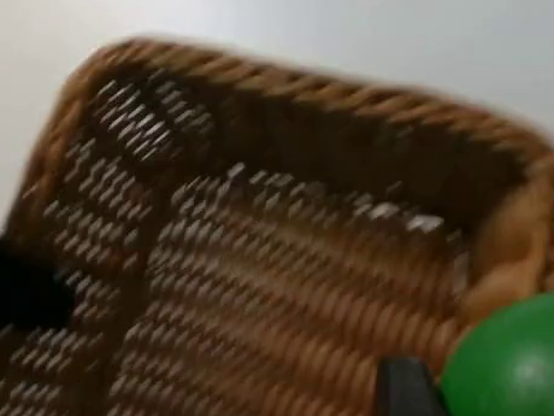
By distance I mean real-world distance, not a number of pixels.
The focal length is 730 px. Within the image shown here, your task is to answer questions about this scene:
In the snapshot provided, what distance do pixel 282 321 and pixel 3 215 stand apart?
8.21 inches

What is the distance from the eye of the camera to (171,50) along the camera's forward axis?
27.1 centimetres

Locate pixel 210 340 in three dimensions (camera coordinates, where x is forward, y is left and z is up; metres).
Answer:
(0.327, 0.030, -0.059)

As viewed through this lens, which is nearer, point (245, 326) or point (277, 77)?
point (277, 77)

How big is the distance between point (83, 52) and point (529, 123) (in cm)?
27.3

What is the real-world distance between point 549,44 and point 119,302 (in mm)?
249

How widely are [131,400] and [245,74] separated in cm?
15.6

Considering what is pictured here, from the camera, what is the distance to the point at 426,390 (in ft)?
0.341

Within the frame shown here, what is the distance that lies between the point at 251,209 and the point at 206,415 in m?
0.093

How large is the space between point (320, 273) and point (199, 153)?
0.077m

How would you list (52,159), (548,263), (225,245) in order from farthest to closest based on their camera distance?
(225,245)
(52,159)
(548,263)

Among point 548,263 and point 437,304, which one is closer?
point 548,263

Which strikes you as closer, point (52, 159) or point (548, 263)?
point (548, 263)

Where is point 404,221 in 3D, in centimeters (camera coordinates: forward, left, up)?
(31.8, -5.5, -0.6)

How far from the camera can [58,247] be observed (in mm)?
287

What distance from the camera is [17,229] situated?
26.5 centimetres

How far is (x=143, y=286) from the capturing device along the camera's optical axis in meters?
0.337

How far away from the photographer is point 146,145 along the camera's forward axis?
31.6cm

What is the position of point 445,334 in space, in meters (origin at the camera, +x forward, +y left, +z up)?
(0.295, -0.067, -0.051)

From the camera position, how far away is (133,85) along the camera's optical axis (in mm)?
285

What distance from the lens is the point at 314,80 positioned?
25.7cm

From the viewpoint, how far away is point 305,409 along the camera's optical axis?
0.305 metres

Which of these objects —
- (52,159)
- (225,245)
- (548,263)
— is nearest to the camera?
(548,263)
